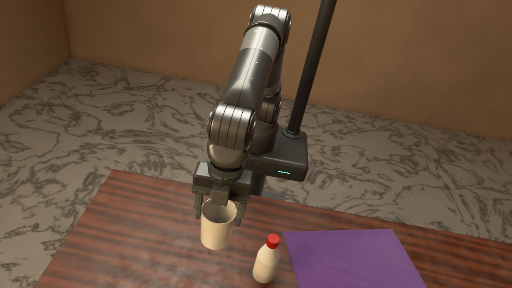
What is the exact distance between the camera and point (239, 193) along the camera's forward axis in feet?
2.107

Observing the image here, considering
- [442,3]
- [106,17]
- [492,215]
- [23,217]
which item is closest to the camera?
[23,217]

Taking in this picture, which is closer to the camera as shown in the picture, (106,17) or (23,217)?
(23,217)

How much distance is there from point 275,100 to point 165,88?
2316 mm

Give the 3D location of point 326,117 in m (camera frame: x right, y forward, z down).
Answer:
(0.683, 3.335, -0.257)

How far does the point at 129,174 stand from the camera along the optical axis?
1204mm

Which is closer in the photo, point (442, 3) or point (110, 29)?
point (442, 3)

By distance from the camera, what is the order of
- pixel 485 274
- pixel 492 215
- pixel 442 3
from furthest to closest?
pixel 442 3 > pixel 492 215 > pixel 485 274

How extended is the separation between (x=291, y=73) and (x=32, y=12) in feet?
7.362

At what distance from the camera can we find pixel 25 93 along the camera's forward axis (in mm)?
2813

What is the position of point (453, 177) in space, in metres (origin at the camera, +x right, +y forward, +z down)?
(1.649, 2.875, 0.280)

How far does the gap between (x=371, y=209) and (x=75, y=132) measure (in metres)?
2.196

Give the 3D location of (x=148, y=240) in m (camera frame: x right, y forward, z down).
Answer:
(-0.313, 1.002, 0.281)

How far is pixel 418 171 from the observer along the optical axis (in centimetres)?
286.0

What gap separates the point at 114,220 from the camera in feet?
3.406

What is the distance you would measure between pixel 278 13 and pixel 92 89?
2666 mm

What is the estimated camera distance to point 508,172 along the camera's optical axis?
3.085 m

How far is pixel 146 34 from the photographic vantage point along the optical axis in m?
3.246

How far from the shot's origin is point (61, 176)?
84.93 inches

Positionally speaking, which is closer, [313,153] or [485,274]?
[485,274]

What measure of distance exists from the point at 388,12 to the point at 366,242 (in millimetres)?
2445

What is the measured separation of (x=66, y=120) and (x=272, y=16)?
2340 millimetres

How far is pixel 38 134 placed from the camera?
7.997 feet
